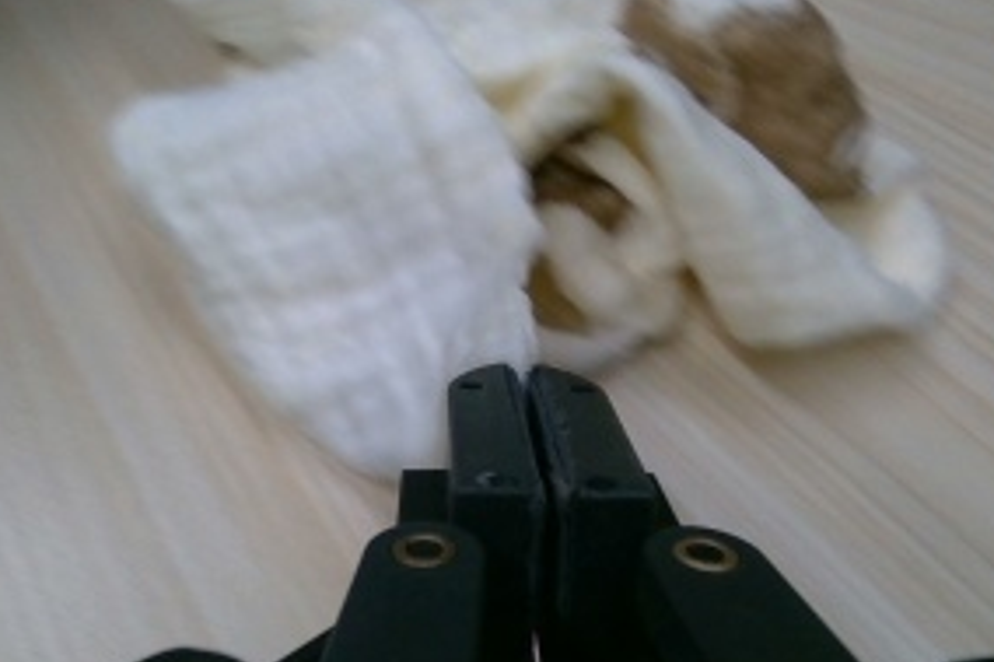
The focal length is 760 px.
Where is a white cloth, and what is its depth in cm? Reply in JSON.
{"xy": [327, 176], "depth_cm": 14.3}
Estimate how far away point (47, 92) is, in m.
0.22
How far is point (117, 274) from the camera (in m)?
0.18
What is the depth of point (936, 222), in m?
0.18
